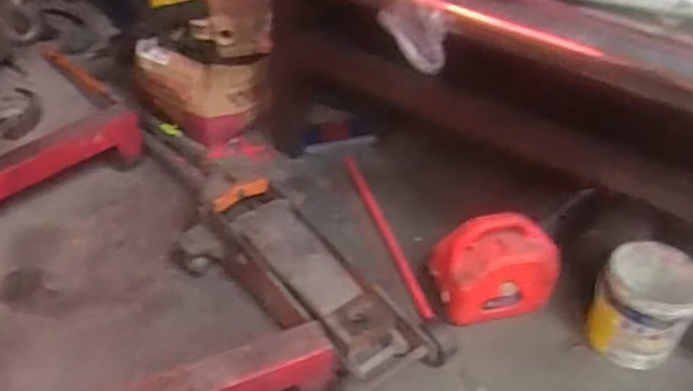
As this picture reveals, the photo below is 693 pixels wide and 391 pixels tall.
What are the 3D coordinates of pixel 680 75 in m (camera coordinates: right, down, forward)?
(0.586, -0.210, 1.193)

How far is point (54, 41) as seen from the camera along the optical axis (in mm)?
2392

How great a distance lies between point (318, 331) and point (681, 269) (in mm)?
772

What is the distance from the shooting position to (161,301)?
149.0 cm

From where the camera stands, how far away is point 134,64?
75.81 inches

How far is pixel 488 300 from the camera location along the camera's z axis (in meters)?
1.45

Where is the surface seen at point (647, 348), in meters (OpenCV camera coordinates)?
(0.610, 0.311, 1.372)

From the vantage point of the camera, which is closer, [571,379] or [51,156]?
[571,379]

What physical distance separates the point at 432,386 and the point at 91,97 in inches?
52.67

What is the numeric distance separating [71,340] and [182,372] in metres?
0.41

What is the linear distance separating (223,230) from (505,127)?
2.243ft

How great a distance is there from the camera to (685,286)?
4.658 feet

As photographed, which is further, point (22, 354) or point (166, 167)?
point (166, 167)

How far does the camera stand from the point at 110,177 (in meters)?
1.79

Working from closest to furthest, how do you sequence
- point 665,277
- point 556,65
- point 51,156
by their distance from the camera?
point 556,65
point 665,277
point 51,156

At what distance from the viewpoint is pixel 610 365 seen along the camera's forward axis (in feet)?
4.60

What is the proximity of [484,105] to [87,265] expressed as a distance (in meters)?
1.01

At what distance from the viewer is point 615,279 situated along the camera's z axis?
1.34 metres

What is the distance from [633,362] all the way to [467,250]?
16.02 inches

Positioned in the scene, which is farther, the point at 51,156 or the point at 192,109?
the point at 192,109

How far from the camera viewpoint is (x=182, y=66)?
187.8 centimetres

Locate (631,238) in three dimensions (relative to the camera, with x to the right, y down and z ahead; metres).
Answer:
(0.631, 0.095, 1.500)

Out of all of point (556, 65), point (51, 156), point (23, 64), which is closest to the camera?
point (556, 65)
